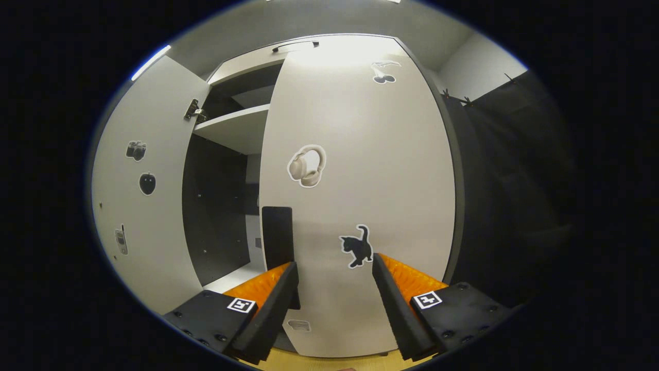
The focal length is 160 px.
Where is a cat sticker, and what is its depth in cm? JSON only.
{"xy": [356, 246], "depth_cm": 18.1}
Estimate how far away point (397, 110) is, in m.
0.19
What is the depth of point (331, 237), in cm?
18.3
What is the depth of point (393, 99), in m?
0.20
